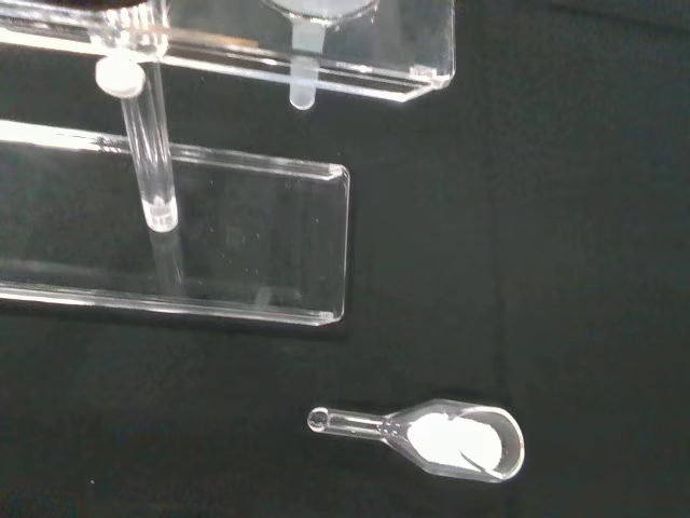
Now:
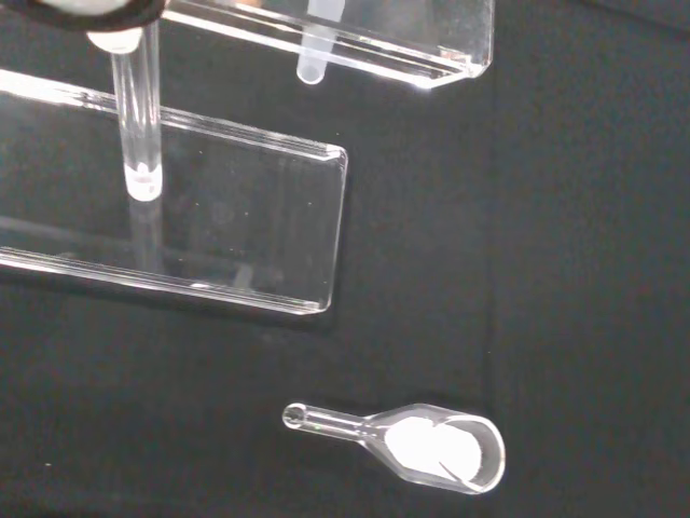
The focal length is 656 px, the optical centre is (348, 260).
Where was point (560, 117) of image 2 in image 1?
[550, 117]
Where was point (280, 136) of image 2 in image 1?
[285, 161]
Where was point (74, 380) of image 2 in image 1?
[112, 402]
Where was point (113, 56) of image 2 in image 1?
[122, 101]
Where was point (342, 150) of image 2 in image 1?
[343, 168]
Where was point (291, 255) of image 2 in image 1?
[303, 270]
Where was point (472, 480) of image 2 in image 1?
[495, 469]
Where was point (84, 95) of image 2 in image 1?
[100, 140]
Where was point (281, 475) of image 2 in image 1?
[311, 477]
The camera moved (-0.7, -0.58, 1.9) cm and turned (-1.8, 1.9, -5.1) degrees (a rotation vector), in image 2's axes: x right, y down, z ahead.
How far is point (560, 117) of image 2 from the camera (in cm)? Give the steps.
Match in image 1: (550, 117)
Lens distortion: small
With the camera's turn undone = (550, 117) rotated by (1.8, -1.9, 5.1) degrees = (540, 114)
Disparity in x = 540 - 560 = -20 px
Pixels from centre = 540 - 348 = 192 px
Depth = (focal length · move right - pixels from centre · move ahead) / disparity = (656 · (-0.7) - 192 · 1.9) / (-20) = (-459.2 - 364.8) / (-20) = -824 / (-20) = 41.2 cm
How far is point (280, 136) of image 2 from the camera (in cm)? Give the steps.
Match in image 1: (285, 161)
Lens distortion: small
With the camera's turn undone = (285, 161) rotated by (1.8, -1.9, 5.1) degrees = (273, 133)
Disparity in x = 273 - 280 = -7 px, too small to triangulate
Depth by eye ≈ 36.0 cm
